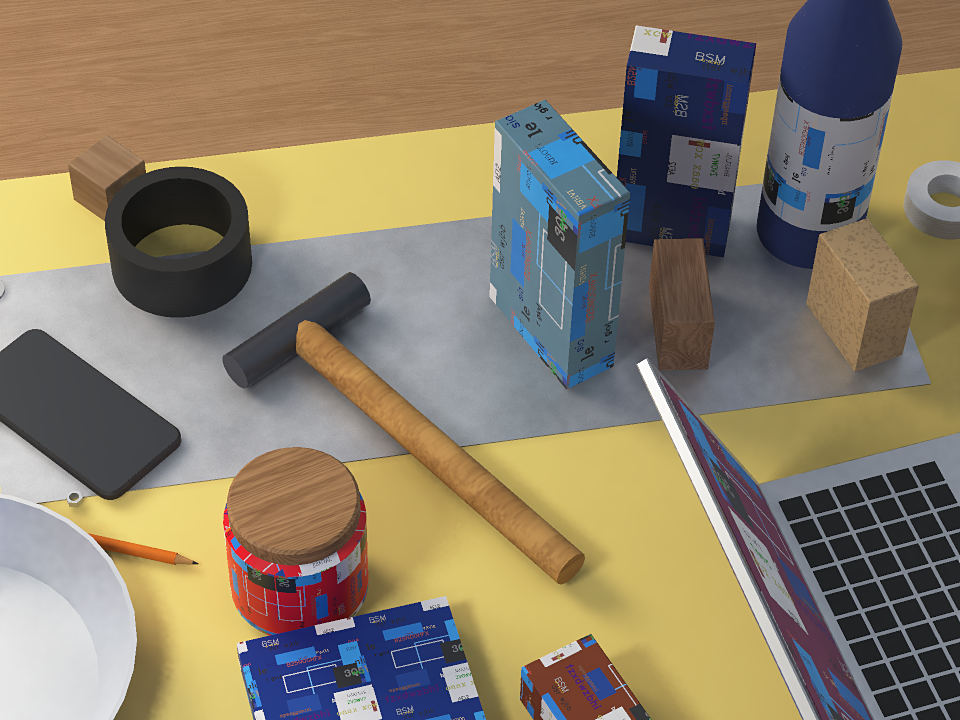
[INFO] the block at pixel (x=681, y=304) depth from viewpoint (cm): 159
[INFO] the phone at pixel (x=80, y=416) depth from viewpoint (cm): 158
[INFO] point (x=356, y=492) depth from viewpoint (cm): 144
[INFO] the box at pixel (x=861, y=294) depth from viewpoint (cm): 157
